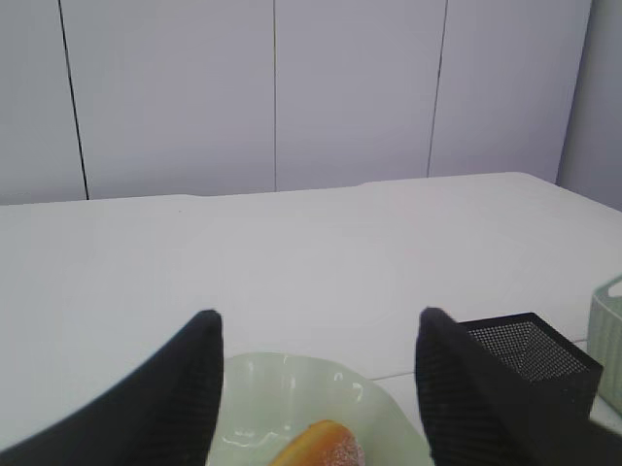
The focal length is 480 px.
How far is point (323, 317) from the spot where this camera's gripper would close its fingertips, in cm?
45.3

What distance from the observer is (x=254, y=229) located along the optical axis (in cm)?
81.3

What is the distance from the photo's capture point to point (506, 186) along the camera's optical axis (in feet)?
3.495

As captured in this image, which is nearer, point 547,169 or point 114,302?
point 114,302

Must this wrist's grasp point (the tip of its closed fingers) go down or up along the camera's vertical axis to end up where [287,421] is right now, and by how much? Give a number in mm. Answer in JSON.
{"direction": "down", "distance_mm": 133}

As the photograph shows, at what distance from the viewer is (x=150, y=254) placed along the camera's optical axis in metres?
0.719

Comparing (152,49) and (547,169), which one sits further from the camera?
(547,169)

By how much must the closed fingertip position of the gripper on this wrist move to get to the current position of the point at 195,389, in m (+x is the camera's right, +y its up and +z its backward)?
(-0.025, -0.002, 0.026)

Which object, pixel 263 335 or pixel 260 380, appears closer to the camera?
pixel 260 380

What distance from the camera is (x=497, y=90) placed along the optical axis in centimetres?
117.5

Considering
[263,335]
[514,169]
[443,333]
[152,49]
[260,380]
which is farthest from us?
[514,169]

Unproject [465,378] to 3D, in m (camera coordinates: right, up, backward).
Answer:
(0.028, -0.029, -0.087)

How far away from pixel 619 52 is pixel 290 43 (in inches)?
30.61

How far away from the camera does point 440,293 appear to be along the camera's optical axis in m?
0.622

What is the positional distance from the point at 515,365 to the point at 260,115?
78.8 cm

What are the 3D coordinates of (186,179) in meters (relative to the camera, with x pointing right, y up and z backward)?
(-0.274, 0.084, -1.043)

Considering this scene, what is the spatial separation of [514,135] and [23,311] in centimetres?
113.3

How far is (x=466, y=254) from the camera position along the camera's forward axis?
736 mm

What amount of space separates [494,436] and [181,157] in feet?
3.325

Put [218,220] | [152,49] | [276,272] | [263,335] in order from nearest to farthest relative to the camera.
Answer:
[263,335] → [276,272] → [218,220] → [152,49]

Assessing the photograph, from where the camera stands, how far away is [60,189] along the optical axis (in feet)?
3.208

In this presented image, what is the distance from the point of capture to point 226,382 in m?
0.391

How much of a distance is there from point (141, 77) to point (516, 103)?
88.3 centimetres

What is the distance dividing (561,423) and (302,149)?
104.4 centimetres

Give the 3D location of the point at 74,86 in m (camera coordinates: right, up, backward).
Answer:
(-0.457, 0.251, -0.927)

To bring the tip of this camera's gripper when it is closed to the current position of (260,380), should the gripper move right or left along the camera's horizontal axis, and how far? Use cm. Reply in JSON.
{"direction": "left", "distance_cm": 4.5}

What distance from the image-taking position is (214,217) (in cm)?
86.4
